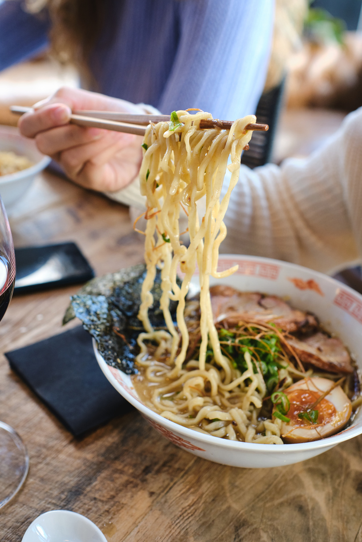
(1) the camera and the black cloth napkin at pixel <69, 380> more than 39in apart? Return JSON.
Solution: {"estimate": false}
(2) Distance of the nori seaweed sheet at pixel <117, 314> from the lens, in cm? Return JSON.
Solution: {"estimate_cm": 44.9}
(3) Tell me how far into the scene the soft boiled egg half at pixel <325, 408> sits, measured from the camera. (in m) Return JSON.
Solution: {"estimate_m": 0.389}
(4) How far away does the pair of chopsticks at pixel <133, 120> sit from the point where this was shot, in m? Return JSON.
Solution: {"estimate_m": 0.410}
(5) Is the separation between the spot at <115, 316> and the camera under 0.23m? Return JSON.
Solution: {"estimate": false}
